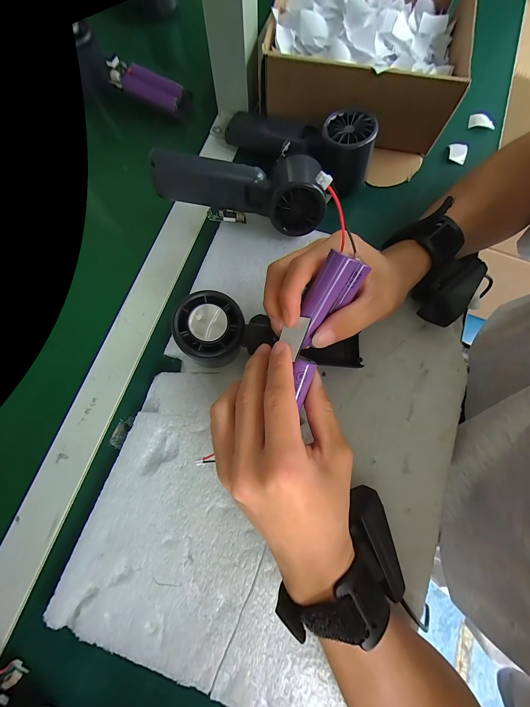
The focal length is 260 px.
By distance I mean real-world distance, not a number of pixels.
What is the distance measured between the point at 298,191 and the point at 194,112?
0.733ft

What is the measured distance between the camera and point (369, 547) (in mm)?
185

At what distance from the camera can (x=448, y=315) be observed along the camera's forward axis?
0.754 feet

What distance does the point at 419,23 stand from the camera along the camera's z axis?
31.0 cm

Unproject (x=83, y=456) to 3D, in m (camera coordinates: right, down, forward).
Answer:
(-0.167, 0.095, 0.241)

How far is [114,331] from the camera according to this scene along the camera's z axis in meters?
0.26

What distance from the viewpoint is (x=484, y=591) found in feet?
0.71

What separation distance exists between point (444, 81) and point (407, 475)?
0.37 meters

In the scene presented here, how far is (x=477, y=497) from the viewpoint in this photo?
0.24 m

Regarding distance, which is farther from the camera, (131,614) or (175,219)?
(175,219)

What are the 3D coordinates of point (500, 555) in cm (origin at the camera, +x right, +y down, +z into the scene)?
(18.5, 15.9, 20.6)

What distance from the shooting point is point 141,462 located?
23.0 cm

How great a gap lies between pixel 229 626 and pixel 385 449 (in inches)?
7.40

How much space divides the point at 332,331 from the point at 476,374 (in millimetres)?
228

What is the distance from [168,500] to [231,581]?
0.08 meters

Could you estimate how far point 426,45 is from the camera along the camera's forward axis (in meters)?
0.29

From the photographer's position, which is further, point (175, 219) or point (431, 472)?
point (175, 219)

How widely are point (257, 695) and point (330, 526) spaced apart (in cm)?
17.0

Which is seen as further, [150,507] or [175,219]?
[175,219]

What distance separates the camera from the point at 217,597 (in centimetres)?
20.9

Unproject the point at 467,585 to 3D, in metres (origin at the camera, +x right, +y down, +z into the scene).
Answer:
(0.181, 0.207, 0.233)
